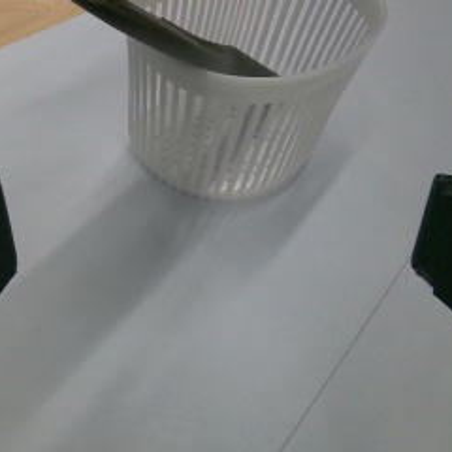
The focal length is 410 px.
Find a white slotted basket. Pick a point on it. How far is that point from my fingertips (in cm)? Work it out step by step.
Where the fingertips would meet: at (202, 208), depth ≈ 10.8 cm
White slotted basket: at (226, 129), depth ≈ 18.5 cm
Forward = object depth − fingertip depth = 18.5 − 10.8 = 7.7 cm
Right of the fingertips ≈ 1.4 cm
Down from the fingertips ≈ -3.9 cm
Total distance = √(forward² + right² + down²) = √(7.7² + 1.4² + (-3.9)²) = 8.7 cm
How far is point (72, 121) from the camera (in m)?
0.26
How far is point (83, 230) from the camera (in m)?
0.22
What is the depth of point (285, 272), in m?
0.22
